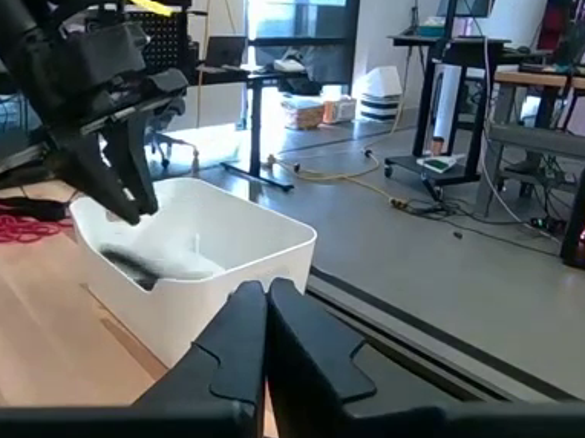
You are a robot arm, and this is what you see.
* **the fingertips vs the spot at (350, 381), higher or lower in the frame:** Higher.
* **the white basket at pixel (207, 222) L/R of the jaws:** Left.
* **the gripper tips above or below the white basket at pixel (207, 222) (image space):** Below.
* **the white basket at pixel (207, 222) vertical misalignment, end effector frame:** 5 inches down.
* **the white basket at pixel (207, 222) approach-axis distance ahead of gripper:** 15 inches.
